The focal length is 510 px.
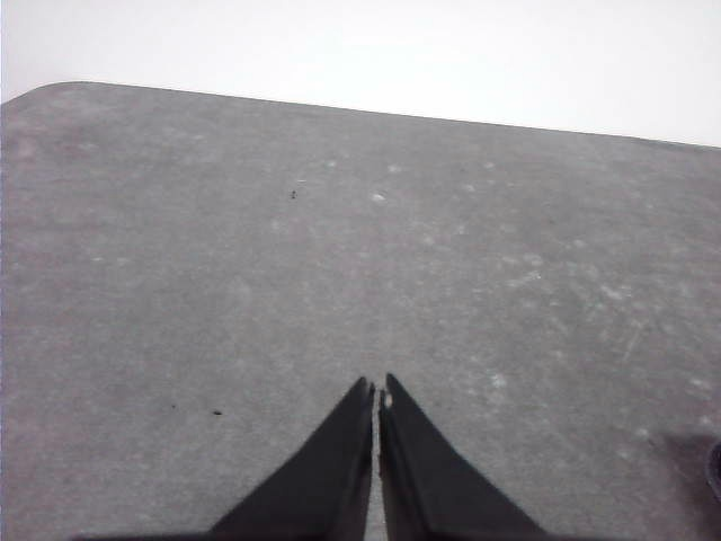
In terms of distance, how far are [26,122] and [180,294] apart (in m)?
0.365

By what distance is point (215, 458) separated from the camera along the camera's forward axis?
23.3 centimetres

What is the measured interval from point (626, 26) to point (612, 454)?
23.20 inches

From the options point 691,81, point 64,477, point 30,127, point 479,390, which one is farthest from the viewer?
point 691,81

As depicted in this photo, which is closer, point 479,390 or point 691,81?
point 479,390

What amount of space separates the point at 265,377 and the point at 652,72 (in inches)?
26.19

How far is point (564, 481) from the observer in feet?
0.791

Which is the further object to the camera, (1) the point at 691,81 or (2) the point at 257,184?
(1) the point at 691,81

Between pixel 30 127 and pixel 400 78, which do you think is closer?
pixel 30 127

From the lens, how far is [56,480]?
0.216 meters

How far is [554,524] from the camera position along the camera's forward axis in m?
0.222

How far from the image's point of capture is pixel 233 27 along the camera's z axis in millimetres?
642

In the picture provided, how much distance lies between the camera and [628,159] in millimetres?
649

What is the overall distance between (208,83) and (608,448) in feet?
2.084

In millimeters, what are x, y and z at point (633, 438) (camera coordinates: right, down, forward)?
(134, 88, 267)

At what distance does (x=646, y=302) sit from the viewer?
1.238 feet

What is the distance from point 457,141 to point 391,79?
0.421ft

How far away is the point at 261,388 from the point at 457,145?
1.458 ft

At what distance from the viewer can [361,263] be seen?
0.382 meters

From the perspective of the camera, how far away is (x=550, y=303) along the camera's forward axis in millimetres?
364

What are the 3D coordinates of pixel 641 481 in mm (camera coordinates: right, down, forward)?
(127, 101, 245)

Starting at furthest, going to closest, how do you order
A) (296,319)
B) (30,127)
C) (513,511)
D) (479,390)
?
(30,127), (296,319), (479,390), (513,511)

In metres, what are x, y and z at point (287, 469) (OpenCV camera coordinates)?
(-0.014, 0.032, 0.082)
